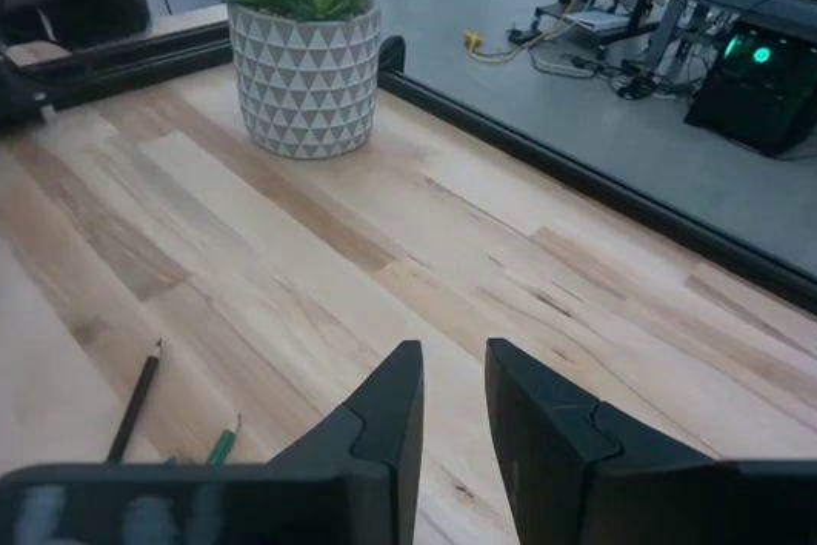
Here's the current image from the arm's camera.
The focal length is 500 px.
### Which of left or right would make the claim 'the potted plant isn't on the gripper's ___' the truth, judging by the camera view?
right

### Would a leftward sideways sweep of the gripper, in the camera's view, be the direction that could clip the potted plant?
yes

